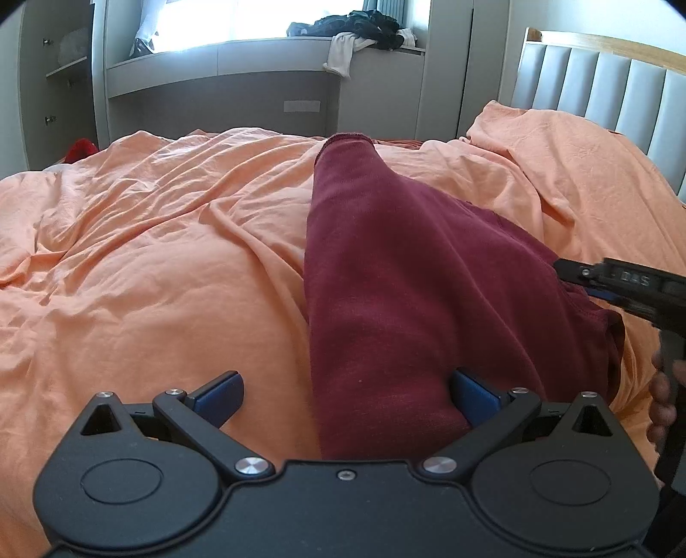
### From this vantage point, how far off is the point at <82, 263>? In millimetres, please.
About 248 millimetres

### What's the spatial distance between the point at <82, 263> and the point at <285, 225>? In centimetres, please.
About 22.7 centimetres

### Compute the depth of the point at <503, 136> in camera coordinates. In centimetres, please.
About 61.9 centimetres

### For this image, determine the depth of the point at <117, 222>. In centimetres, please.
About 34.8 centimetres

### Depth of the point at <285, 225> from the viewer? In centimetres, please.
About 26.0 centimetres

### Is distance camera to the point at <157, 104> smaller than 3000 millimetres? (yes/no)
Yes

